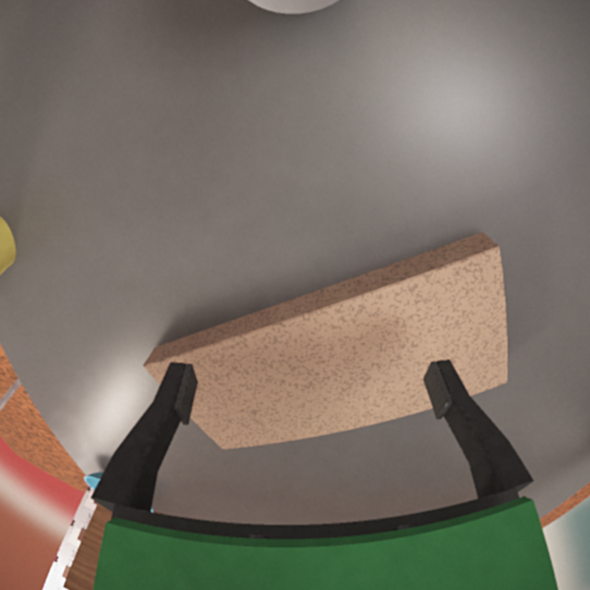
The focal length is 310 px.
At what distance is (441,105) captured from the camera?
0.372ft

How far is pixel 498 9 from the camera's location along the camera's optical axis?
81 millimetres

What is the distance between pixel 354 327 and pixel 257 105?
116 mm

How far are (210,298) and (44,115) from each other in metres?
0.162

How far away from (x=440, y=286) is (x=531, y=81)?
0.387 feet

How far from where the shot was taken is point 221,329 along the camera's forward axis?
0.598 ft

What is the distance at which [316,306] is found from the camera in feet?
0.511

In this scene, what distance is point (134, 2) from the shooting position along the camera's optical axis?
9.4 cm

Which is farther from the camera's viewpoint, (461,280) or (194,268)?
(194,268)

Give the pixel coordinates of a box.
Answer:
(348,349)

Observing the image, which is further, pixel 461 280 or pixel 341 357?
pixel 341 357

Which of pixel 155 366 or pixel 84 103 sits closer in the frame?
pixel 84 103

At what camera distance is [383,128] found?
12.4 centimetres

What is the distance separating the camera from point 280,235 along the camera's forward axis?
6.15 inches

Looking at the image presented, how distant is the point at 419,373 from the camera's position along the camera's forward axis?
0.549 ft

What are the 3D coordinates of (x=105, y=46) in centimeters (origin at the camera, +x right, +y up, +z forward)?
(-10.0, 13.1, 10.7)

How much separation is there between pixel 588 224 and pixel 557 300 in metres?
0.054

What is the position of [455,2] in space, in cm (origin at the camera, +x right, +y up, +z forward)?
(7.3, 13.3, 8.5)
